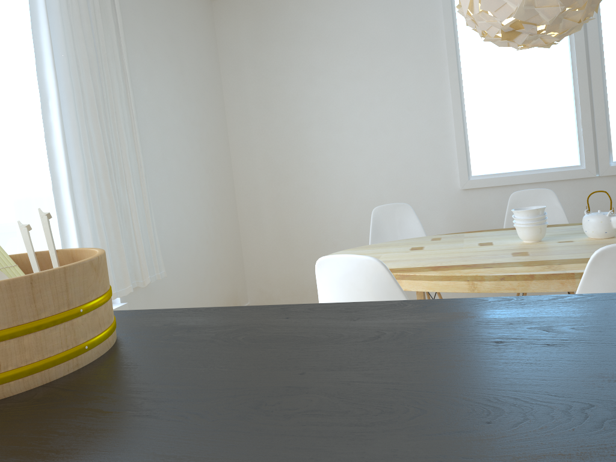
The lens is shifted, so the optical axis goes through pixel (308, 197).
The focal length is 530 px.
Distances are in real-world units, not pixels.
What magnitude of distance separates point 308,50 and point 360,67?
0.46m

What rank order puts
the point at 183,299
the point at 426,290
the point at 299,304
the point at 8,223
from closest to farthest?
the point at 299,304 → the point at 426,290 → the point at 8,223 → the point at 183,299

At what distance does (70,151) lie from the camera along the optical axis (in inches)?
106

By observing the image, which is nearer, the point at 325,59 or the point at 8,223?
the point at 8,223

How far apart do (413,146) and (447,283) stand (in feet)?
7.54

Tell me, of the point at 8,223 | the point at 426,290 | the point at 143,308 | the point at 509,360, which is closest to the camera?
the point at 509,360

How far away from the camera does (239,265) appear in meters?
4.59

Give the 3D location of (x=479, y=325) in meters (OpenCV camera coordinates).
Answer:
(0.22, 0.17, 0.69)

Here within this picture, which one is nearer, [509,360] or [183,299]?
[509,360]

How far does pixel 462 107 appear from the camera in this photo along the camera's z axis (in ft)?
13.1

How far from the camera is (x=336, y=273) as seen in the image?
170cm

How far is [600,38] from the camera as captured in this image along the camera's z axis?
370cm

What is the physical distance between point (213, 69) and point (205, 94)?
31cm

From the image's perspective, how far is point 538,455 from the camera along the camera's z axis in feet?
1.28

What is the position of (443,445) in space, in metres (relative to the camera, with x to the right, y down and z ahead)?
(0.11, 0.19, 0.42)

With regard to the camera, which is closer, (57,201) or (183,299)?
(57,201)

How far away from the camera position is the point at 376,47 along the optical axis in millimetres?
4183

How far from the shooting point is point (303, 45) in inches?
171

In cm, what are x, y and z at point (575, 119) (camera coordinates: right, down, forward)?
(192, -56, 382)

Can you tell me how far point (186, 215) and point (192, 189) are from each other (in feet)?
0.72

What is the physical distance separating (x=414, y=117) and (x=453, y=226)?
898 mm

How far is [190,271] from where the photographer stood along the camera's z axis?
3801 millimetres

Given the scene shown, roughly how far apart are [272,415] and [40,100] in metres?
2.53
